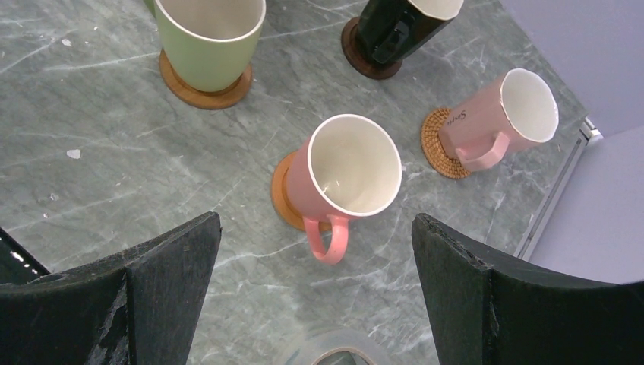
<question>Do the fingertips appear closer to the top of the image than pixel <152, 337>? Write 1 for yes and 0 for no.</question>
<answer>1.</answer>
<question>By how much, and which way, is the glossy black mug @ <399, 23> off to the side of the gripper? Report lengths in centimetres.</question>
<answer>My estimate is 7.6 centimetres to the right.</answer>
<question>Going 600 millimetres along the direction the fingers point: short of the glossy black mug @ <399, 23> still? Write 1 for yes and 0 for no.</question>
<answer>0</answer>
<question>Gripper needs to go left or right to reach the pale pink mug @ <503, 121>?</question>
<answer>For the pale pink mug @ <503, 121>, it's right.</answer>
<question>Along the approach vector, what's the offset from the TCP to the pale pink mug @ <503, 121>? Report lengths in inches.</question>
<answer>About 6.8 inches.</answer>
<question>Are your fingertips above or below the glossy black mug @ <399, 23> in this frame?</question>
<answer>In the frame, the fingertips are below the glossy black mug @ <399, 23>.</answer>
